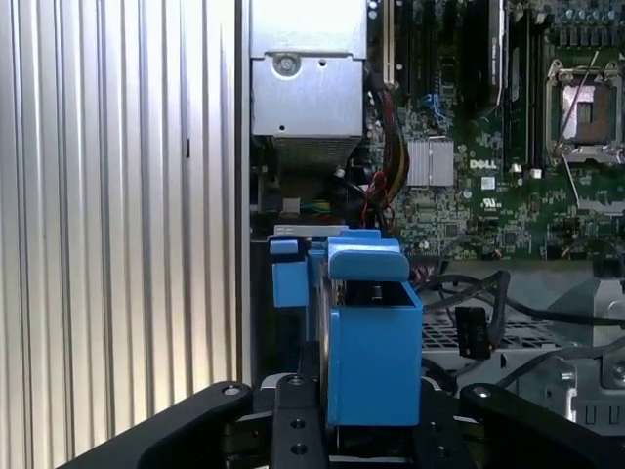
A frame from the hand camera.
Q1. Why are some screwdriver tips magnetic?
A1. A magnetic tip holds steel screws in place so they don't fall off while being positioned.

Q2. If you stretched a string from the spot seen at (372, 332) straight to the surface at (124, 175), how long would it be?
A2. 13.9 in

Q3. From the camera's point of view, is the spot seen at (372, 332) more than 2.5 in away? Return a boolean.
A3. True

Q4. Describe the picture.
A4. A black gripper is at a blue plastic drive holder in an opened desktop computer, which sits beside a ridged silver surface.

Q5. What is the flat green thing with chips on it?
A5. A computer motherboard.

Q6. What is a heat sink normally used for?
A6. It draws heat away from a part such as a computer chip to keep it cool.

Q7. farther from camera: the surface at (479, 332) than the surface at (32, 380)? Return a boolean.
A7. False

